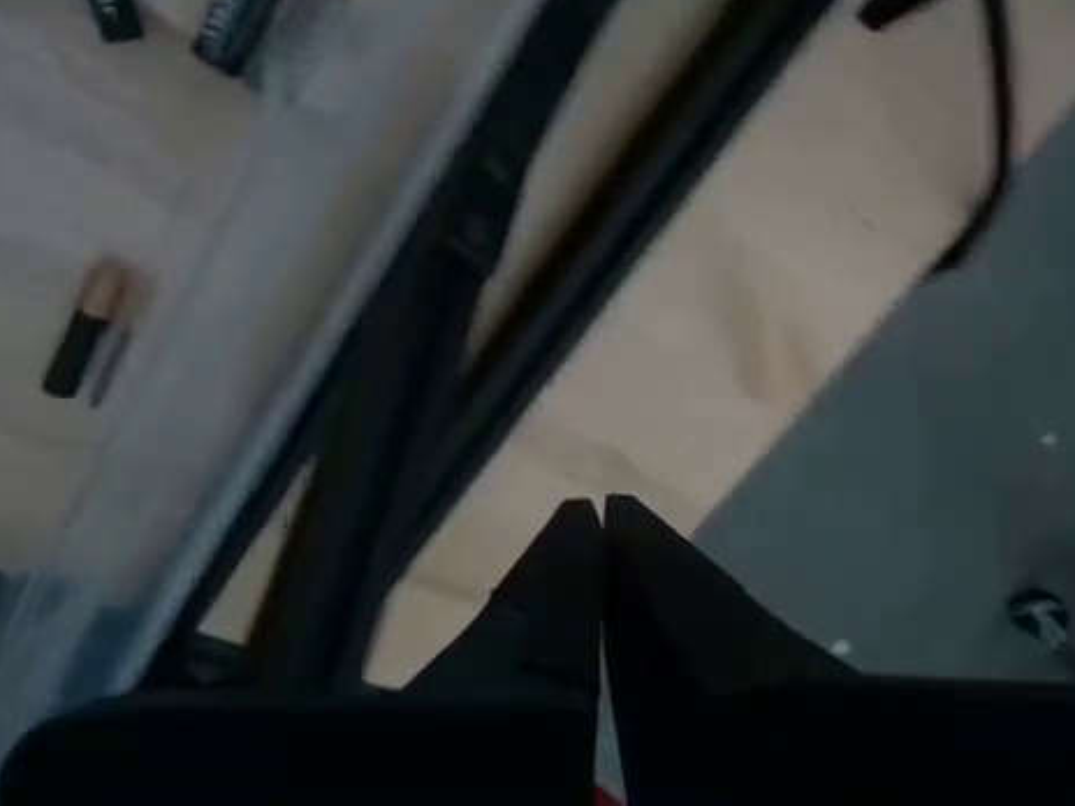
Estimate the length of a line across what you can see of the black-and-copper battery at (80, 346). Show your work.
Physical size ≈ 4.4 cm
Opposite edges: (59, 396), (117, 262)
Size in the image = √((117 − 59)² + (396 − 262)²) = 146 px
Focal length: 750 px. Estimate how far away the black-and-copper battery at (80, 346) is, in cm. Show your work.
Depth = focal length × physical size / size in the image = 750 × 4.4 / 146 = 22.6 cm
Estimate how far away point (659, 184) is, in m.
0.221
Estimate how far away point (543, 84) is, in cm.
19.2
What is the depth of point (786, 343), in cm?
27.6
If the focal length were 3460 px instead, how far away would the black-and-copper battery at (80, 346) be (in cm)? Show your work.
Depth = focal length × physical size / size in the image = 3460 × 4.4 / 146 = 104.3 cm
